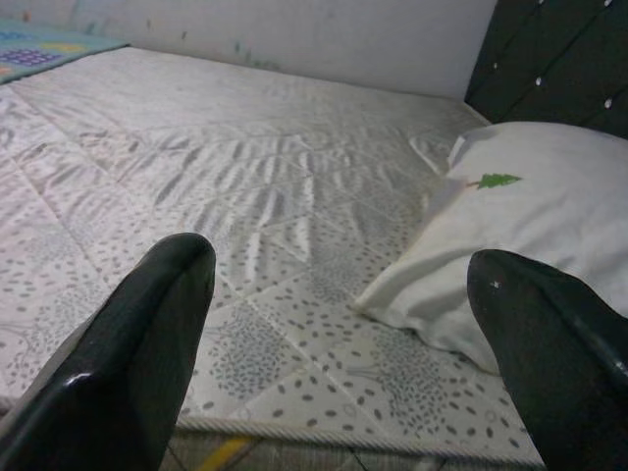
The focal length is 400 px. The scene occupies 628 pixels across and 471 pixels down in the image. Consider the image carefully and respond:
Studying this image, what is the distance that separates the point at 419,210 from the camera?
662 millimetres

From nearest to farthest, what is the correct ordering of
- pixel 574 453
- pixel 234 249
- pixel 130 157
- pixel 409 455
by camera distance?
pixel 574 453 → pixel 409 455 → pixel 234 249 → pixel 130 157

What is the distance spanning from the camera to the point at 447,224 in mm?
415

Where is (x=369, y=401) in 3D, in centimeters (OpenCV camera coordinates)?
(4.1, 13.8, 33.1)

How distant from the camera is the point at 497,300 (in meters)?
0.089

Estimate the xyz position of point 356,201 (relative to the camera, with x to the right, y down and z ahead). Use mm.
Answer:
(60, -53, 644)

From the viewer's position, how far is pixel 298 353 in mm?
360

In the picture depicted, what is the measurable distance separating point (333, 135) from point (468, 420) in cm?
69.1

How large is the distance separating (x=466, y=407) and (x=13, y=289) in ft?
1.380

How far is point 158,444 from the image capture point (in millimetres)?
73

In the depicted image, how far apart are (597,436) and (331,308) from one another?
36.2cm

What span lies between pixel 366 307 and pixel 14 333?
309 mm

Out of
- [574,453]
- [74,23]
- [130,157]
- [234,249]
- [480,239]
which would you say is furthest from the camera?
[74,23]

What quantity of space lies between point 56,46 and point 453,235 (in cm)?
127.9

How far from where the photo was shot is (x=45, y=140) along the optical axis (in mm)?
647

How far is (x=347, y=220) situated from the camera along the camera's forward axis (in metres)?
0.587

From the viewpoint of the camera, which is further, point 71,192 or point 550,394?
point 71,192

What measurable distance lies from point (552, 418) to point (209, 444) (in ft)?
0.905

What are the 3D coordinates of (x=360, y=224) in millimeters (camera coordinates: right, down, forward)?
(60, -15, 585)

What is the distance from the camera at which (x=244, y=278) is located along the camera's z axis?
0.435 m

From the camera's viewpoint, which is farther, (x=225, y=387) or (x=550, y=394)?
(x=225, y=387)

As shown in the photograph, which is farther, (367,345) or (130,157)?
(130,157)

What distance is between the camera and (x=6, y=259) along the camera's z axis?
400 millimetres
